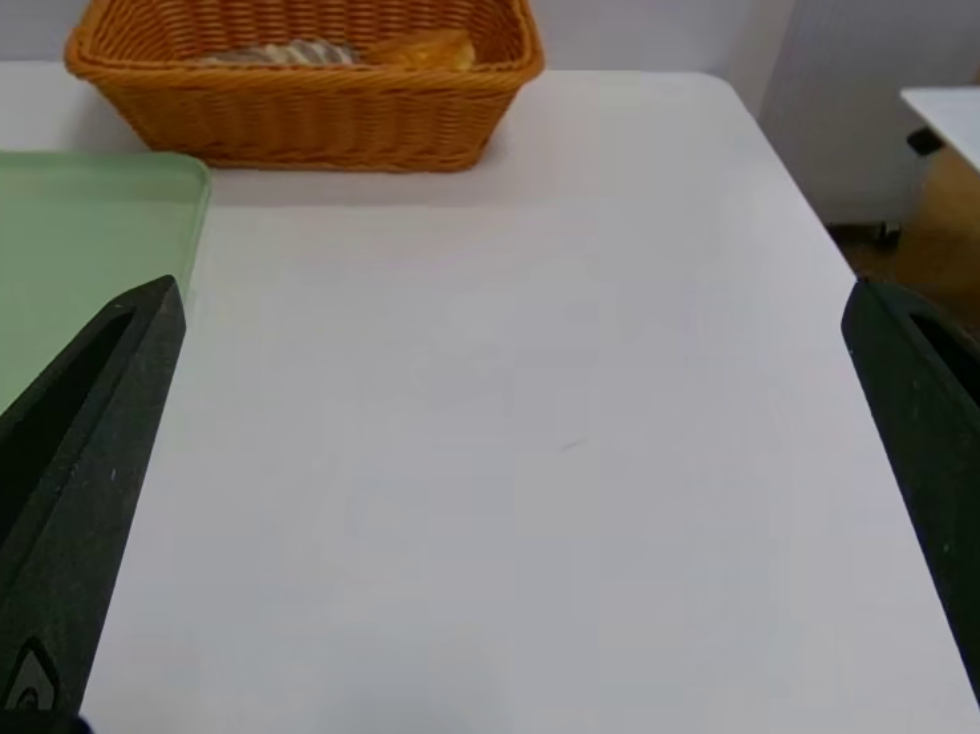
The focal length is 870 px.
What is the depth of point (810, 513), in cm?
39.4
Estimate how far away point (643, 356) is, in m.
0.477
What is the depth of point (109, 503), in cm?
9.9
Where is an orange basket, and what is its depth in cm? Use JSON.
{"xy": [183, 8], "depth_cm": 67.1}
